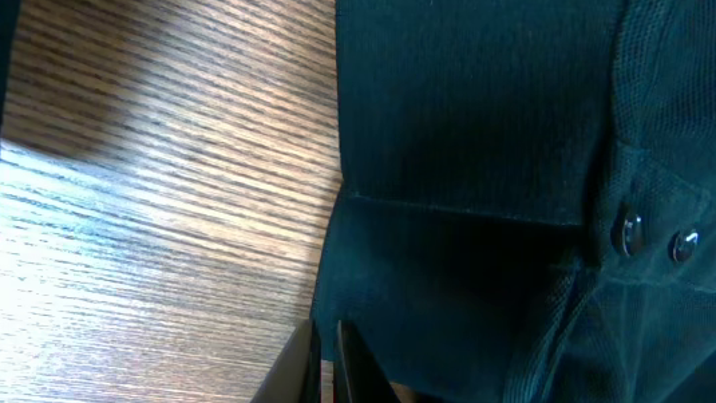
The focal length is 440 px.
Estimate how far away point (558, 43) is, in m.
0.09
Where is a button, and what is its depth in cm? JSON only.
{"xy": [685, 240], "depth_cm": 11.6}
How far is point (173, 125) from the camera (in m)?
0.11
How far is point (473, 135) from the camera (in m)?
0.10
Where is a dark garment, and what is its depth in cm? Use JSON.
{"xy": [549, 64], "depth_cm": 9.1}
